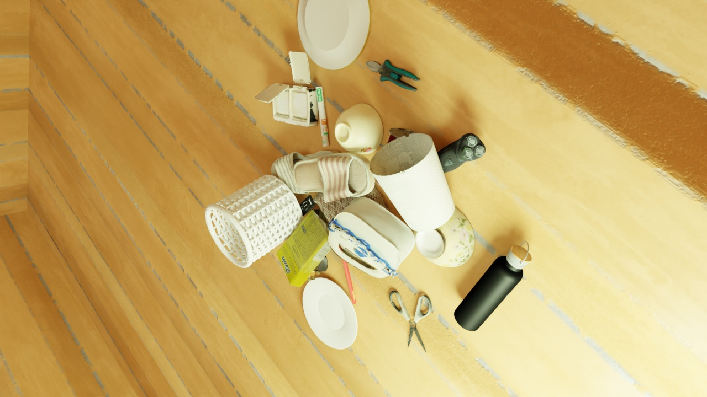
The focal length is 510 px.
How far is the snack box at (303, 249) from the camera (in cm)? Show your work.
Edge pixels: (326, 223), (286, 276)
Physical span ≈ 17.4 cm
Apparent span = √((326 − 286)² + (276 − 223)²) = 66 px
Distance = focal length × physical span ÷ apparent span = 510 × 17.4 ÷ 66 = 134.5 cm
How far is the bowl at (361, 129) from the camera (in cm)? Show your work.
Edge pixels: (359, 103), (359, 154)
Physical span ≈ 11.6 cm
Apparent span = 154 − 103 = 51 px
Distance = focal length × physical span ÷ apparent span = 510 × 11.6 ÷ 51 = 116.0 cm
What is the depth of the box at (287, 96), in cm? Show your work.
Edge pixels: (290, 51), (290, 124)
Physical span ≈ 18.1 cm
Apparent span = 124 − 51 = 73 px
Distance = focal length × physical span ÷ apparent span = 510 × 18.1 ÷ 73 = 126.5 cm
